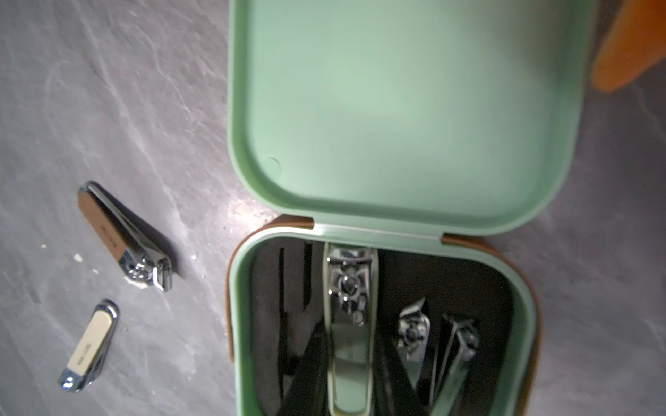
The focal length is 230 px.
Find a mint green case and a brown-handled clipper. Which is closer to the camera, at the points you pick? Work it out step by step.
Mint green case: at (406, 110), depth ~ 7.7 cm
Brown-handled clipper: at (144, 263), depth ~ 10.3 cm
Compare the depths: 7.7 < 10.3
Closer: mint green case
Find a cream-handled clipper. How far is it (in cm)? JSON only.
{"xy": [82, 370], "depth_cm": 12.7}
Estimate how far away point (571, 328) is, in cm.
9.2
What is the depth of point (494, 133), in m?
0.077
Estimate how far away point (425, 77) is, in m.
0.076
